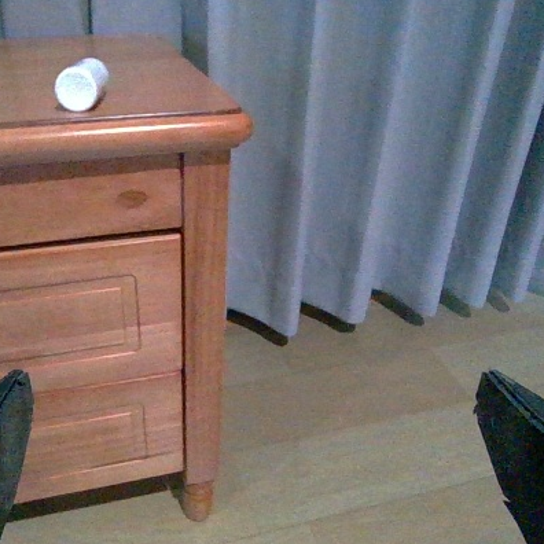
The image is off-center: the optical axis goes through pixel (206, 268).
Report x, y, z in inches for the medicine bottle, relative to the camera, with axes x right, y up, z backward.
(-3.5, 5.2, -15.4)
